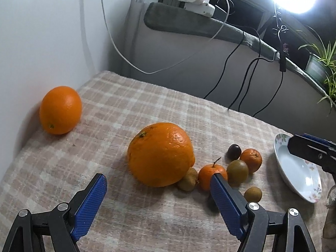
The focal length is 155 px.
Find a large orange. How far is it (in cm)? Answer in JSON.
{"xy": [160, 154], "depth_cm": 13.9}
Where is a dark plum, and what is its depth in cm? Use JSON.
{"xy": [234, 151], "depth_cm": 21.9}
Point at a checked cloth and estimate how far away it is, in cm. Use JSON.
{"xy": [136, 217], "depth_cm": 13.8}
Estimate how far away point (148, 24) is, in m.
0.362
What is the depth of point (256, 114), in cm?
48.3
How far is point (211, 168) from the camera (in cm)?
17.3
